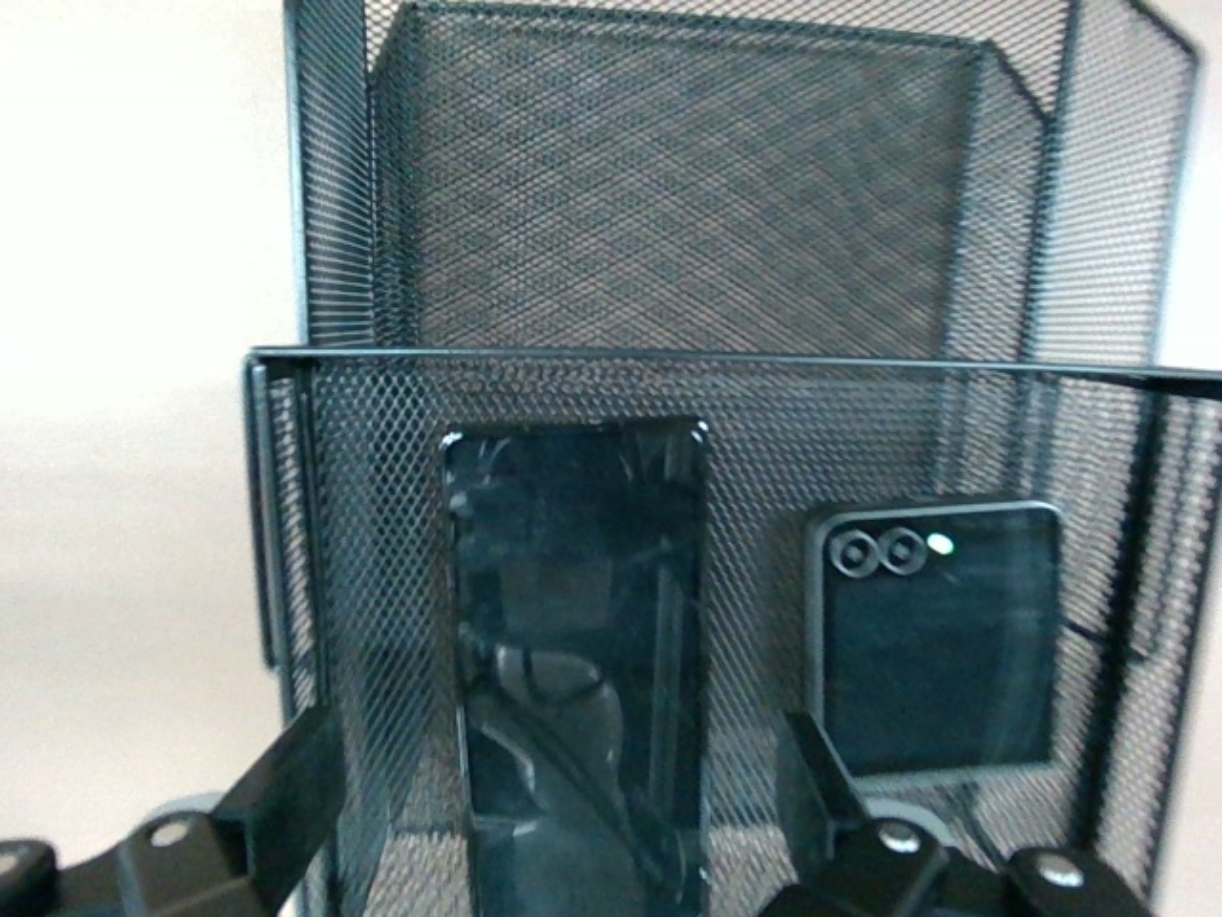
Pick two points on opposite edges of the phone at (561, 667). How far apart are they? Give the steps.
Real size ≈ 6.8 cm
Edge pixels: (457, 667), (701, 667)
Apparent size = 701 − 457 = 244 px
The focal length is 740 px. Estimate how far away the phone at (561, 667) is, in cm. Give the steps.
Depth = focal length × real size / apparent size = 740 × 6.8 / 244 = 20.6 cm
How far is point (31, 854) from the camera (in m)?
0.103
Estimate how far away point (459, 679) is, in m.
0.204
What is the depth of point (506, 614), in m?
0.200
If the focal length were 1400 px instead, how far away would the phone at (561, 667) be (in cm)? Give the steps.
Depth = focal length × real size / apparent size = 1400 × 6.8 / 244 = 39.0 cm
